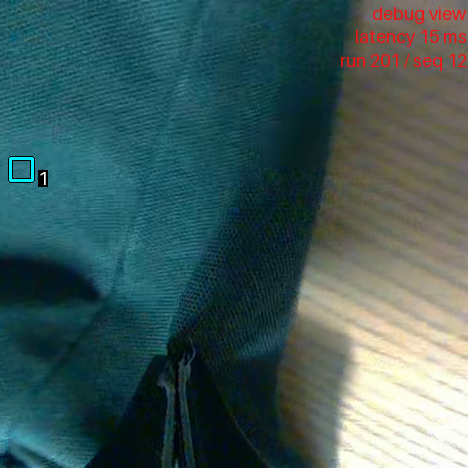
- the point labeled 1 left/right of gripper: Left.
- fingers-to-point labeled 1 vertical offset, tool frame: 4.1 centimeters up.
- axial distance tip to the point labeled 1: 3.1 centimeters.
